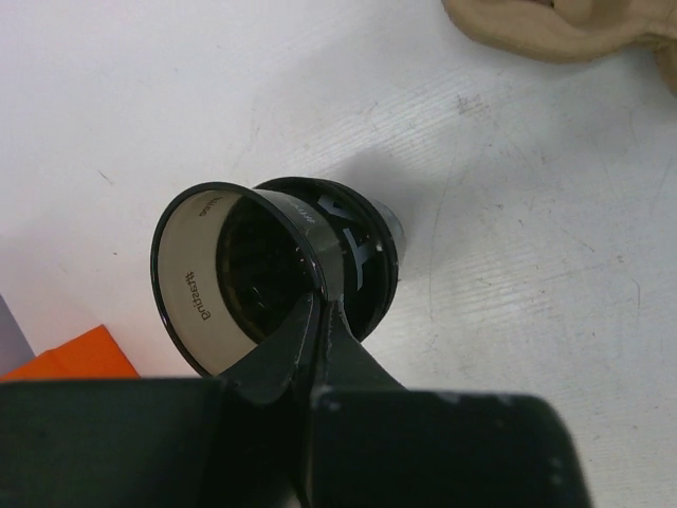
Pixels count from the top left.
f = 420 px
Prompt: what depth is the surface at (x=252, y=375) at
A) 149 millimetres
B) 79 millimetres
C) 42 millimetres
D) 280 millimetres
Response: B)

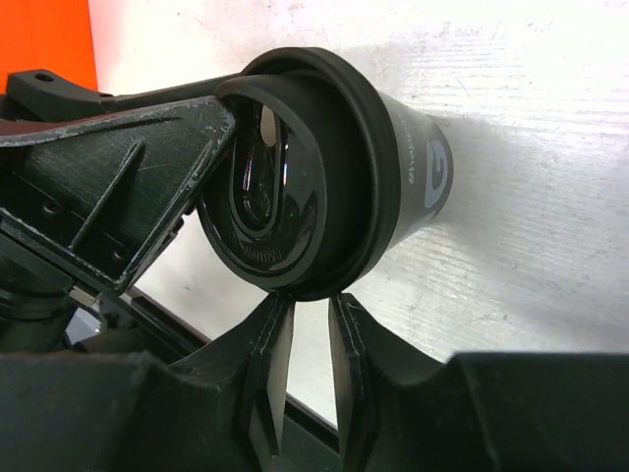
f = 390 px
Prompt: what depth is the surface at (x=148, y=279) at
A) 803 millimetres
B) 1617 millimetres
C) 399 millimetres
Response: C)

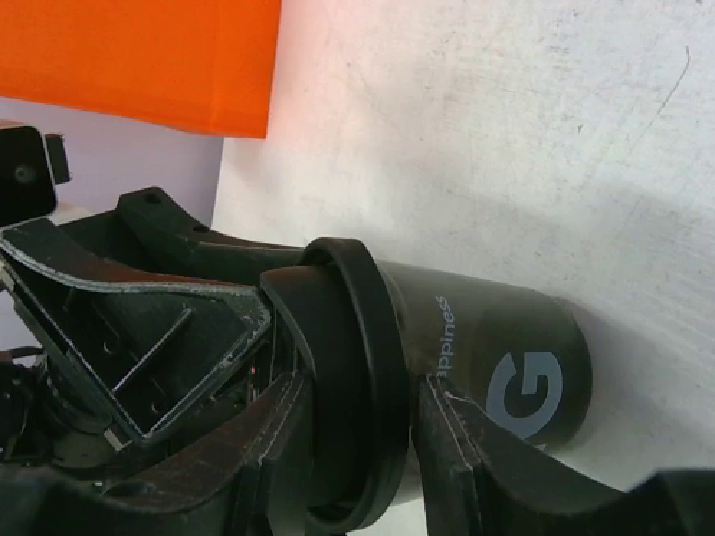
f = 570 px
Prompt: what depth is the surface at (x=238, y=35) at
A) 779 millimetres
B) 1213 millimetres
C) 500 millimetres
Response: C)

